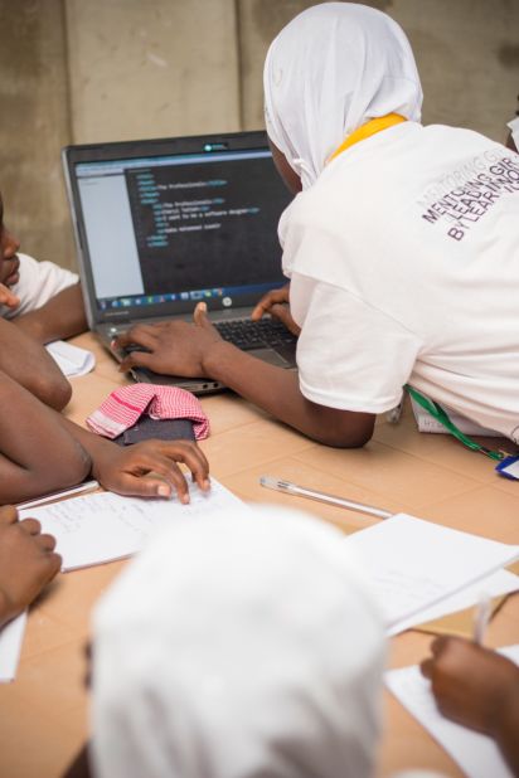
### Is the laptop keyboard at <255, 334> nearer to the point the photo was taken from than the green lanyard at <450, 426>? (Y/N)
N

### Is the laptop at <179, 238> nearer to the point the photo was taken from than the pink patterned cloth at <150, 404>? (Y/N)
N

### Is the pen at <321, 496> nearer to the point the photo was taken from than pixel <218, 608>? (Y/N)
N

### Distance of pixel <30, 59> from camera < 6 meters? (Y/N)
Y

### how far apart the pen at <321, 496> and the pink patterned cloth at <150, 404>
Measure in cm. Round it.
27

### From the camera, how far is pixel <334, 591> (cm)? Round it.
99

